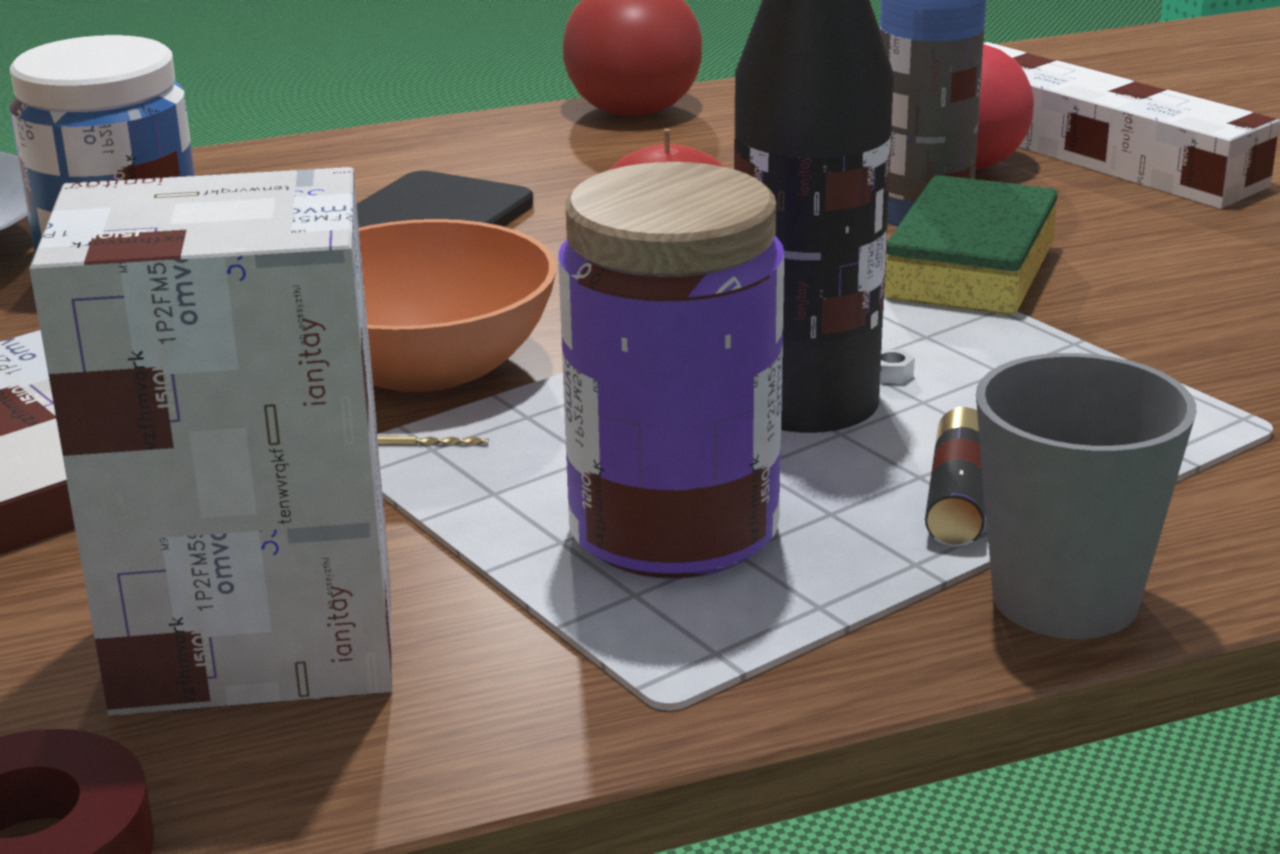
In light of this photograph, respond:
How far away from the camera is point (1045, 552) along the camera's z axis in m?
0.63

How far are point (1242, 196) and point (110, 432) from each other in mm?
639

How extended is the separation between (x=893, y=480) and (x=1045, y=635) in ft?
0.36

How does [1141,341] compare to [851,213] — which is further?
[1141,341]

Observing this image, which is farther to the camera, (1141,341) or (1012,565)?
(1141,341)

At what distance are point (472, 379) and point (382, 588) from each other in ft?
0.71

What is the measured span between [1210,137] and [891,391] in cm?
28.2

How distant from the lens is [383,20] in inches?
179.55

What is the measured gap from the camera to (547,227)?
982 mm

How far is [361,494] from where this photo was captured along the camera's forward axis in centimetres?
59.3

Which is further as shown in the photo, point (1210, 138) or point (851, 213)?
point (1210, 138)

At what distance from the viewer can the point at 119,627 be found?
0.60 meters

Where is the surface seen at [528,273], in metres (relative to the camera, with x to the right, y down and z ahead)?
(-0.049, -0.067, 0.851)

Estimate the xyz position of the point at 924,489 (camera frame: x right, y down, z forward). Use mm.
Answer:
(107, 24, 734)

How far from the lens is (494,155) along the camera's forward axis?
1078 mm

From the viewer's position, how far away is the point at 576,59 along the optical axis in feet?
3.62

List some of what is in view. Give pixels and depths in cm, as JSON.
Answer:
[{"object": "battery", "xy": [956, 481], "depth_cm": 69.6}, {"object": "box", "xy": [1147, 133], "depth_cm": 100.6}]

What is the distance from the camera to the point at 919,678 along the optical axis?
63.0cm
